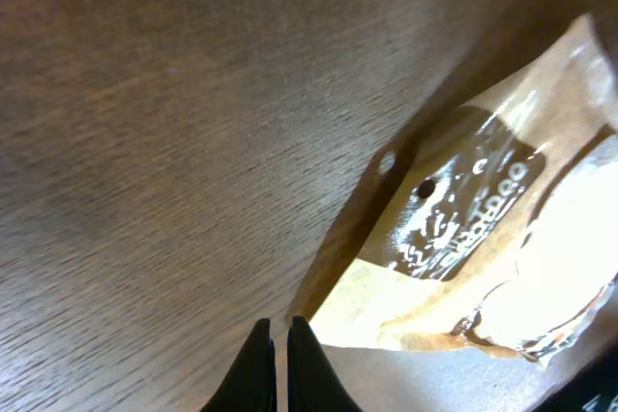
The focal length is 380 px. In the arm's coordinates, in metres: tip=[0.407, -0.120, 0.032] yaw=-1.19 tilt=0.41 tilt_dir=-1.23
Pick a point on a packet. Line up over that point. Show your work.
Packet: pixel (505, 238)
Going straight down, the gripper lands at: (232, 250)
Offset right in the picture ≈ 0.131 m
Offset up in the picture ≈ -0.021 m, ignoring height (the point only appears above the landing spot because of the viewpoint)
Picture right, in the arm's axes = (cos(yaw), sin(yaw)) = (cos(-1.19), sin(-1.19)) = (0.372, -0.928)
Picture up, in the arm's axes = (-sin(yaw), cos(yaw)) = (0.928, 0.372)
Move = offset right · picture right + offset up · picture up = 0.131 · (0.372, -0.928) + (-0.021) · (0.928, 0.372) = (0.029, -0.129) m
Target = tip + move = (0.407, -0.120) + (0.029, -0.129) = (0.436, -0.249) m
Length of the move = √(0.029² + (-0.129)²) = 0.132 m
Lined up before moving (within 0.02 m)? 0.132 ≥ 0.02, so no
